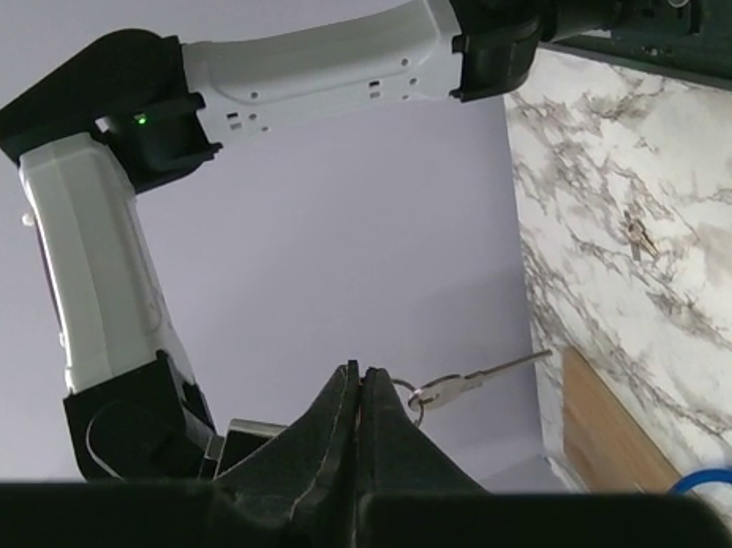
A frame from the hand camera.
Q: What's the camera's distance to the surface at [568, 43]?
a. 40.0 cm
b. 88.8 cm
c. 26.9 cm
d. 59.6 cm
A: d
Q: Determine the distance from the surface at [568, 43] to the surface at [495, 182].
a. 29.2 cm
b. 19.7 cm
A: a
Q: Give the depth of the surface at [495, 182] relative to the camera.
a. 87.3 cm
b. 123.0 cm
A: a
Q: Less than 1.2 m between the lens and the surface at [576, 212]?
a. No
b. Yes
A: b
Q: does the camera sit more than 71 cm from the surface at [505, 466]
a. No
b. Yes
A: b
